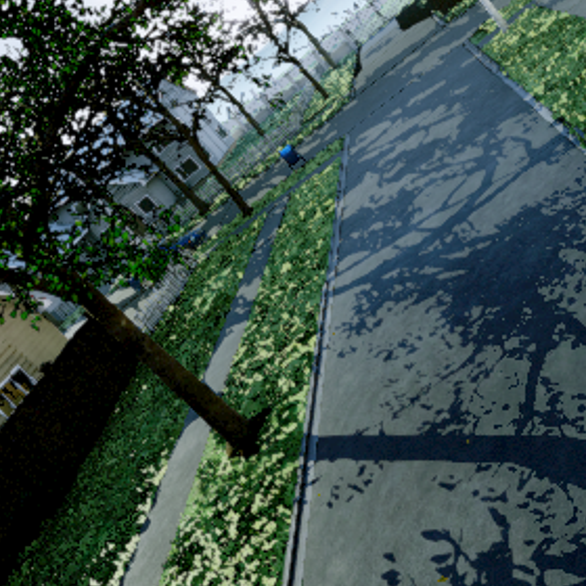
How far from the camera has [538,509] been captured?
7.49 metres

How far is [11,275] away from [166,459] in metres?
7.66

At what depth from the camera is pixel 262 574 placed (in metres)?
10.2

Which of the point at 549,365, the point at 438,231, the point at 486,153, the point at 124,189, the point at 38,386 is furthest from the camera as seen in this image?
the point at 124,189

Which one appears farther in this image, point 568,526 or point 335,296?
point 335,296

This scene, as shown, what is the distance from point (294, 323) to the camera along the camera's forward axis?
54.7 feet

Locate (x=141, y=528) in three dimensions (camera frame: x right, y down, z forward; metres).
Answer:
(-2.81, 4.31, 14.26)

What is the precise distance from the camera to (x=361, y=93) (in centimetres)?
3739

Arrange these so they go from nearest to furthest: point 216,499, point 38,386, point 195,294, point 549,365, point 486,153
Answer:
point 549,365, point 216,499, point 486,153, point 38,386, point 195,294

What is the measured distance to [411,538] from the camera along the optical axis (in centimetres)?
867

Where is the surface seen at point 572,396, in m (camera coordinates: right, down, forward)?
(3.42, 1.20, 8.24)

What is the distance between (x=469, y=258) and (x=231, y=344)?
813cm

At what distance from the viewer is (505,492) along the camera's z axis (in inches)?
315

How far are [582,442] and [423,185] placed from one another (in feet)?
36.3

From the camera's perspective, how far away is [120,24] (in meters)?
11.3

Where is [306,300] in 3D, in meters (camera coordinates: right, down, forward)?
(0.41, 0.06, 17.29)

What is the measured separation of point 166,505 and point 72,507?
4526mm

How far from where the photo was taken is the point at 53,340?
88.8 ft

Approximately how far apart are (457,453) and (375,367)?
342cm

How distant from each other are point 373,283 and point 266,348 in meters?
3.16

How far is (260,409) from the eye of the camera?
14.5 meters

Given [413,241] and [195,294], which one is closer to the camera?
[413,241]

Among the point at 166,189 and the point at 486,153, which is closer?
the point at 486,153
